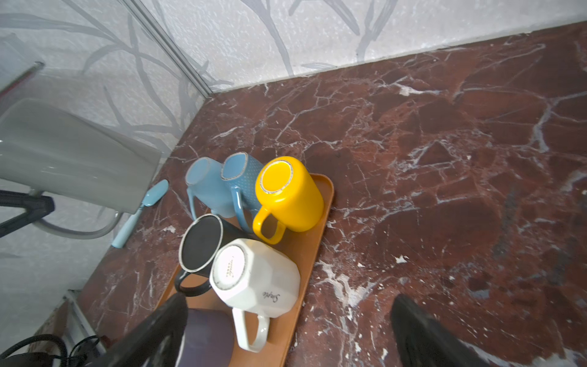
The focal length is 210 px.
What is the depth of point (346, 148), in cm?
38.6
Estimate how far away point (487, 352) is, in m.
0.197
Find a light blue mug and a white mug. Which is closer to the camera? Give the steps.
Light blue mug: at (206, 186), depth: about 36.1 cm
White mug: at (253, 274), depth: about 22.3 cm
Depths: 22.3 < 36.1
Closer: white mug
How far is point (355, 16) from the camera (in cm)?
44.7
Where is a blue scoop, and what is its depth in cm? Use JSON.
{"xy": [156, 193], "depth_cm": 58.8}
